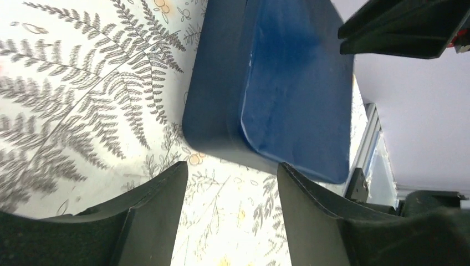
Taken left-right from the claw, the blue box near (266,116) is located 2 centimeters right.
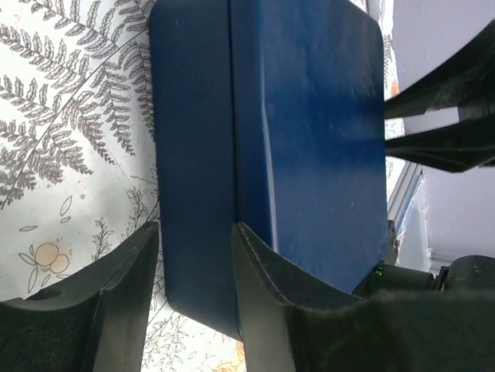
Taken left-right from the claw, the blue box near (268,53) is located 3 centimeters right.
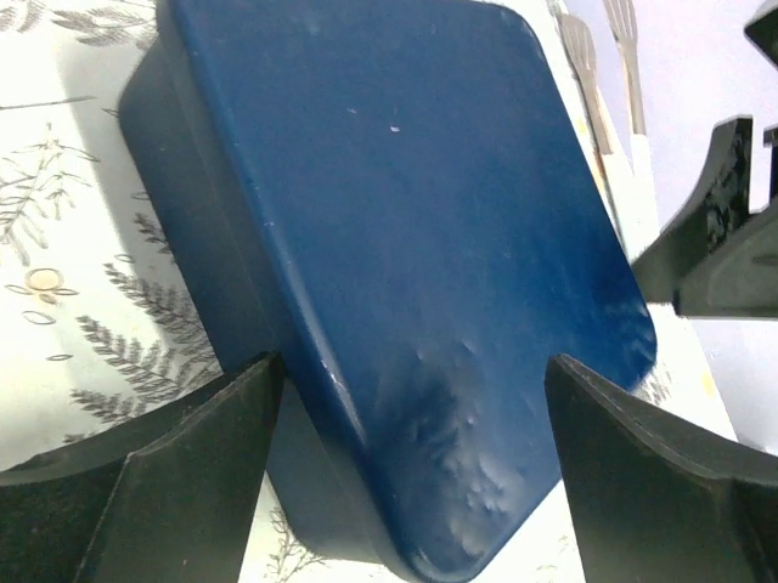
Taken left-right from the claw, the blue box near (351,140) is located 2 centimeters left.
